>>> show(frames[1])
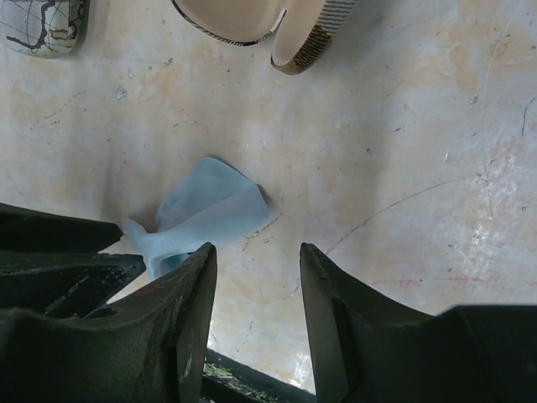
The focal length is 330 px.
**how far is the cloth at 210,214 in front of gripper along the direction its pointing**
~3.9 cm.

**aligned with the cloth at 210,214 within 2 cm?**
No.

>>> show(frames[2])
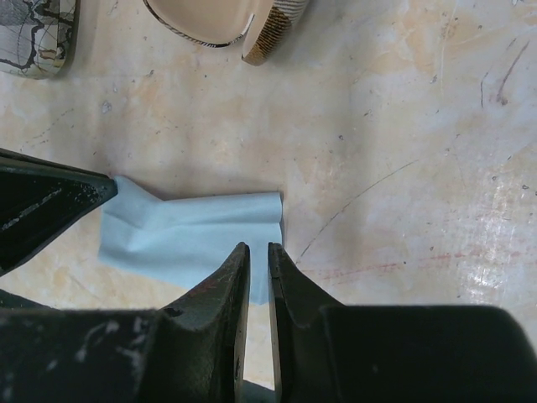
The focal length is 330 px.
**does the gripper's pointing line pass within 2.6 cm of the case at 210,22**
No.

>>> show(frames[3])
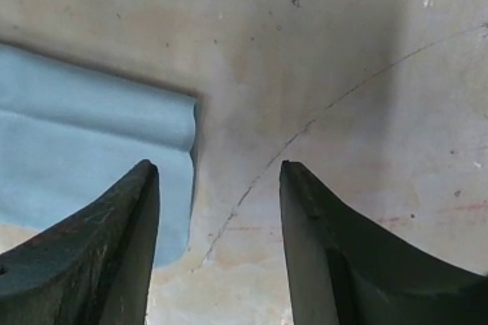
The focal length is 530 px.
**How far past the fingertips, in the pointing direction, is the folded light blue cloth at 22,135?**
~3.3 cm.

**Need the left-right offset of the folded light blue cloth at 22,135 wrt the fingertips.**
Left 7.5 cm.

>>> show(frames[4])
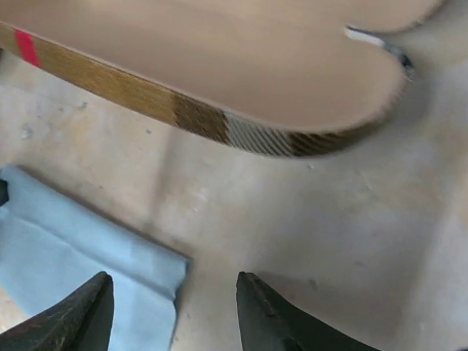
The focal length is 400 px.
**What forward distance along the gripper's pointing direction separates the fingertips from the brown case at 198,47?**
~7.2 cm.

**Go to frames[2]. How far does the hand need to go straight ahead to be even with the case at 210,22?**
~10.9 cm.

